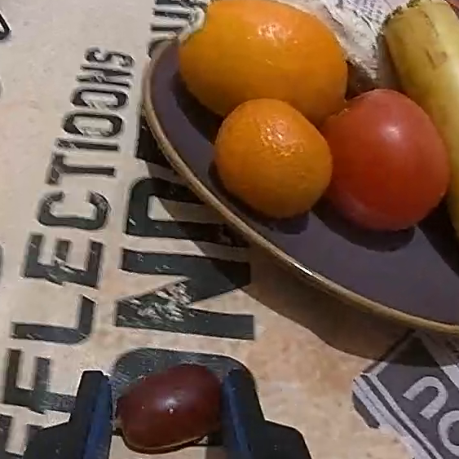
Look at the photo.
> What distance separates the red tomato at (387, 151) from the camera?
approximately 143 mm
> How far into the scene is the dark oval plate at (414, 275), counting from the camera?
approximately 157 mm
> Hey, how wide's the small orange at (270, 154)?
approximately 36 mm
> Tell me how far into the scene the small orange at (270, 154) sits, measured from the camera.
approximately 138 mm
